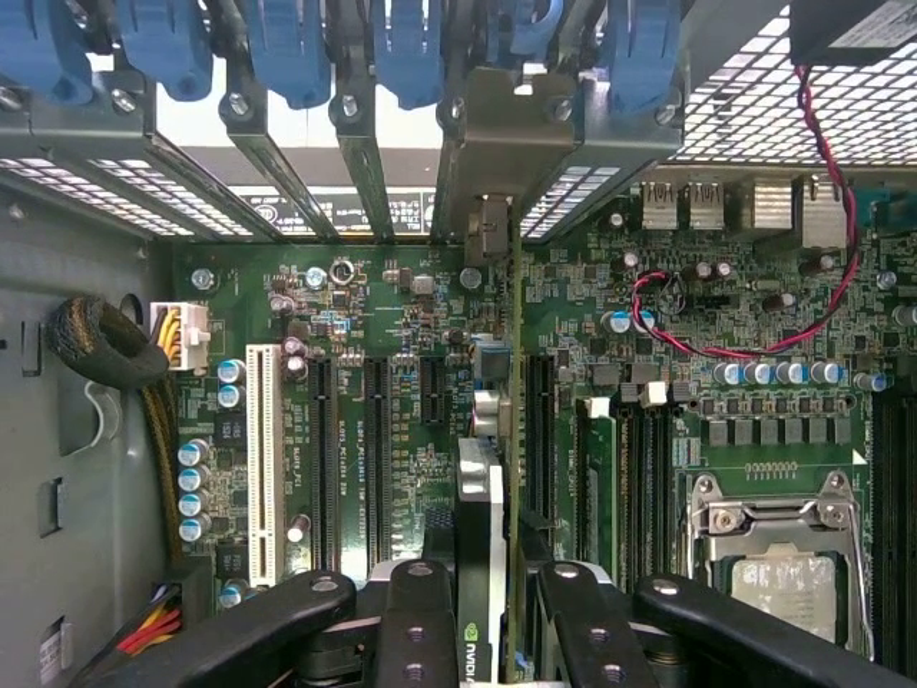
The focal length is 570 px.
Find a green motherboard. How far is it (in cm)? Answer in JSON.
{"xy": [386, 307], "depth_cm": 21.5}
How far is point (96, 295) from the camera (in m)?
0.171
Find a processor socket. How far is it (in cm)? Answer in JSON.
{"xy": [781, 575], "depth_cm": 21.9}
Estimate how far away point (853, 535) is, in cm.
22.4
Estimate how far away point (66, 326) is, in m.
0.146
